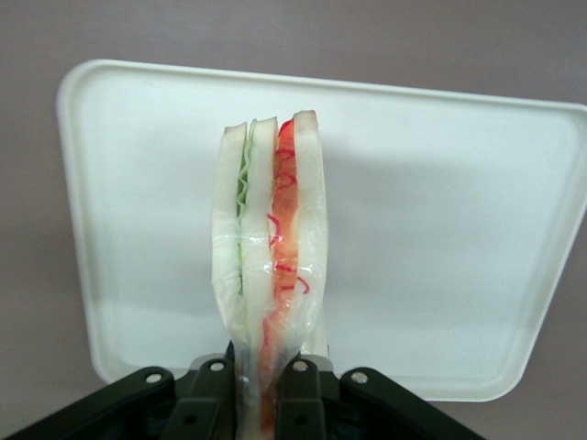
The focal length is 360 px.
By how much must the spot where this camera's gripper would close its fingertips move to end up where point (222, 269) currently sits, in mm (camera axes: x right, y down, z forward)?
(-14, -36, -35)

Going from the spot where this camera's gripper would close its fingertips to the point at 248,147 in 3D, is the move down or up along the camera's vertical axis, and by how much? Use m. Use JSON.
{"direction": "up", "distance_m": 0.086}

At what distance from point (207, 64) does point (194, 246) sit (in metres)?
0.131

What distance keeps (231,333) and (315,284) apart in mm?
34

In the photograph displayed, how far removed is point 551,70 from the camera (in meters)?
0.244

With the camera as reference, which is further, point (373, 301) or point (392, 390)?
point (373, 301)

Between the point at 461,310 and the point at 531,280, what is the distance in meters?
0.063

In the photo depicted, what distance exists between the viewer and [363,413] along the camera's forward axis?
0.335 ft

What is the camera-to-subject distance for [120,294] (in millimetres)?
288

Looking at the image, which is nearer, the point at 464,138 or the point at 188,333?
the point at 464,138

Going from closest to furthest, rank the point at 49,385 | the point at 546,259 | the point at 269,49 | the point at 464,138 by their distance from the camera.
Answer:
the point at 269,49
the point at 464,138
the point at 546,259
the point at 49,385

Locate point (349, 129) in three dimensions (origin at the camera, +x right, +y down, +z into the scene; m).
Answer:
(0.038, -0.067, 0.251)

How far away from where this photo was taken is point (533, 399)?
0.345m

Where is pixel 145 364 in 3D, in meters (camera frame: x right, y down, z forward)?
(-0.133, 0.123, 0.312)

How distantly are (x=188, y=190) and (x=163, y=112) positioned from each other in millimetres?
56

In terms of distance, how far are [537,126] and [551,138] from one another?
0.016 metres

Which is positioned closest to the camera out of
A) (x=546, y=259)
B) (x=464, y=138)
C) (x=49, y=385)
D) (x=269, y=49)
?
(x=269, y=49)

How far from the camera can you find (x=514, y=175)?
268 mm

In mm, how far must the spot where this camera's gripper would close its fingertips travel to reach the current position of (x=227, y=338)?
158

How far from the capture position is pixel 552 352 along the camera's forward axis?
327 millimetres

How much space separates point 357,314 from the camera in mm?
303

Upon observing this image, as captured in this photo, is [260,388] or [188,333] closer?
[260,388]

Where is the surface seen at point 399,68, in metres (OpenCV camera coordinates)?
(0.070, -0.106, 0.240)

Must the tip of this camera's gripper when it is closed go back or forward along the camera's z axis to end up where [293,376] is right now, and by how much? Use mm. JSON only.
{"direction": "back", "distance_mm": 52}

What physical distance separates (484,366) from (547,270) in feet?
0.342

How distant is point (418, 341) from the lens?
0.316 m

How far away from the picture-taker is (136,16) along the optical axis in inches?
8.81
